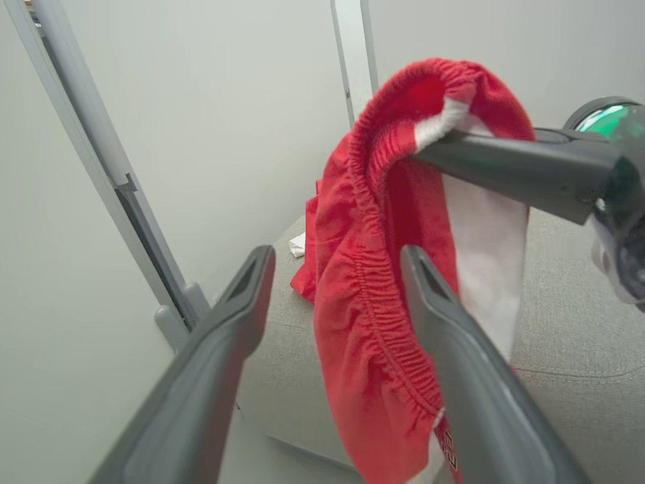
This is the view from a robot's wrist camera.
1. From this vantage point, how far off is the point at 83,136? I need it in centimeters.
55.0
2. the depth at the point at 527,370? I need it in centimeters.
28.4
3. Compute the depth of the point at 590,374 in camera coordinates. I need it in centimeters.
26.5
